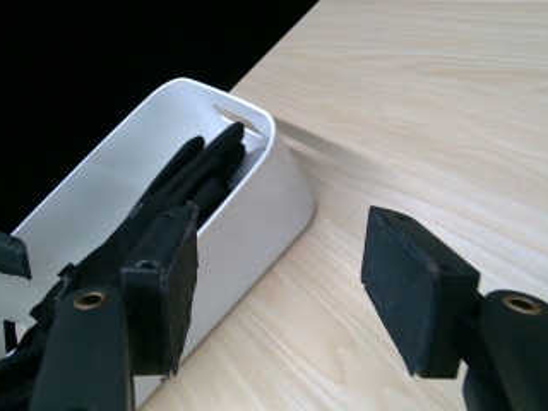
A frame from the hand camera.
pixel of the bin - (x=259, y=206)
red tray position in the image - not found
